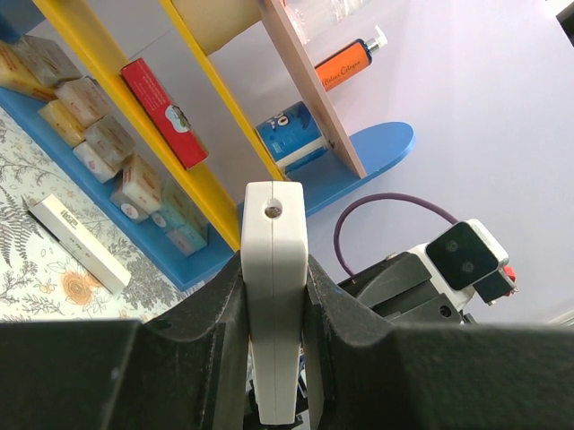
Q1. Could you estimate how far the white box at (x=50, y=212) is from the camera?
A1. It's roughly 16.7 inches from the lens.

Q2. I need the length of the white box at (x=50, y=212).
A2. It comes to about 5.8 inches.

